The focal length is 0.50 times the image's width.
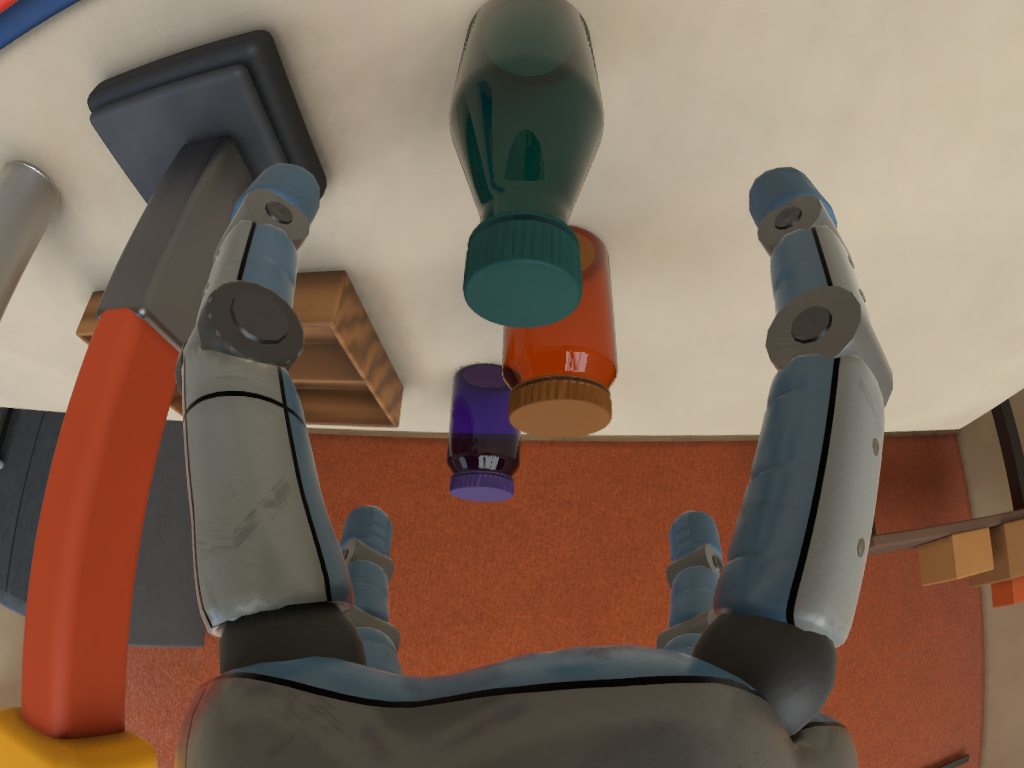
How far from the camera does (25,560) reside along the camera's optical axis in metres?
1.40

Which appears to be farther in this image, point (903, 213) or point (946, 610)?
point (946, 610)

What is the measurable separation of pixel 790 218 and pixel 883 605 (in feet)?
10.59

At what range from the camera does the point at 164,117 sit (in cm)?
20.4

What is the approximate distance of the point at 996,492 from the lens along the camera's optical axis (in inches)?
84.60

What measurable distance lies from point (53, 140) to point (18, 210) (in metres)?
0.06

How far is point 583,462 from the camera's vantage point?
266.0 centimetres

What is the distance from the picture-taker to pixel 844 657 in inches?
82.73

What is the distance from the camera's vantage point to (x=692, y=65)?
218 millimetres

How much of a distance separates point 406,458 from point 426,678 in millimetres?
2744

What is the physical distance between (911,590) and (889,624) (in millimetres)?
263

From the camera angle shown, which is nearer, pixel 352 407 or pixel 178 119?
pixel 178 119

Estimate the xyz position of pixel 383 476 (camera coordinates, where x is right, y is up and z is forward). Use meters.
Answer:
(-0.686, -0.494, 2.659)

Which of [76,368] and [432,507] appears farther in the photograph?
[432,507]

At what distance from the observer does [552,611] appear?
233.5 centimetres

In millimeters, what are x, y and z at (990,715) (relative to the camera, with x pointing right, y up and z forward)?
(2993, -2073, 1708)

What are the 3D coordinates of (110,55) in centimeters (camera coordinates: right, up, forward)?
(-23.1, 18.9, 18.8)

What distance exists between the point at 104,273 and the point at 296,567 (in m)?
0.51

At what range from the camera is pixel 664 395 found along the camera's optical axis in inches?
23.02

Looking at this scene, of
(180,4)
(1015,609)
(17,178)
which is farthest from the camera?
(1015,609)

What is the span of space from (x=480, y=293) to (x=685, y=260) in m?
0.27

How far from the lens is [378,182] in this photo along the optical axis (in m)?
0.30

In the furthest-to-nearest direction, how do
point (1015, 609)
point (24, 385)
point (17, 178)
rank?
point (1015, 609), point (24, 385), point (17, 178)
